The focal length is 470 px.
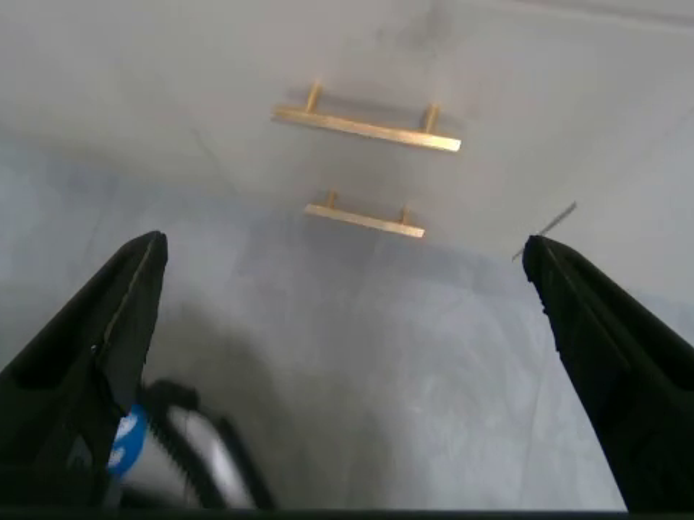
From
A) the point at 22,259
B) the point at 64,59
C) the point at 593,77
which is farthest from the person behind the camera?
the point at 22,259

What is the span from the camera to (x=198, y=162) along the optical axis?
25.68 inches

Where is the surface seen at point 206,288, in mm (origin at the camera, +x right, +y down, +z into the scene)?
(-236, 46, 775)

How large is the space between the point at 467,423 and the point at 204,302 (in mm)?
446

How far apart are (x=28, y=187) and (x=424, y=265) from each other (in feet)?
2.422

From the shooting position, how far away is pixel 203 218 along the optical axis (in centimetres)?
80.8

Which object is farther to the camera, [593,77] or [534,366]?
[534,366]

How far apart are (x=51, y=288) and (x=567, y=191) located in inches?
31.60

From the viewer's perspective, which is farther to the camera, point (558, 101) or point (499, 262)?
point (499, 262)

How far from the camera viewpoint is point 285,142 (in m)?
0.518

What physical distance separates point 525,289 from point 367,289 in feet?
0.798

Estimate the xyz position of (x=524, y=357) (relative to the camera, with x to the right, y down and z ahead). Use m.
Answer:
(0.260, 0.144, 0.721)

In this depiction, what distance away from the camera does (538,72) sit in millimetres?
328

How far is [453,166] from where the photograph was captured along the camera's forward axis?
0.485m

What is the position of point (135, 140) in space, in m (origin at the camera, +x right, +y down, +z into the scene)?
(-0.292, -0.165, 0.630)

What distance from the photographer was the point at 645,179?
0.426m

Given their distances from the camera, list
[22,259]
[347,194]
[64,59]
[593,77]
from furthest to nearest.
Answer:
[22,259] → [347,194] → [64,59] → [593,77]

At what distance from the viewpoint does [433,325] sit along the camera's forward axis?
28.91 inches

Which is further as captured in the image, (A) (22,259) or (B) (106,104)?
(A) (22,259)

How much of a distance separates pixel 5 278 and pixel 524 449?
0.897 meters

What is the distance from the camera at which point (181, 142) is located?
594 millimetres

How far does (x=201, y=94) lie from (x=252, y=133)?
0.248 ft

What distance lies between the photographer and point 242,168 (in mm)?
634
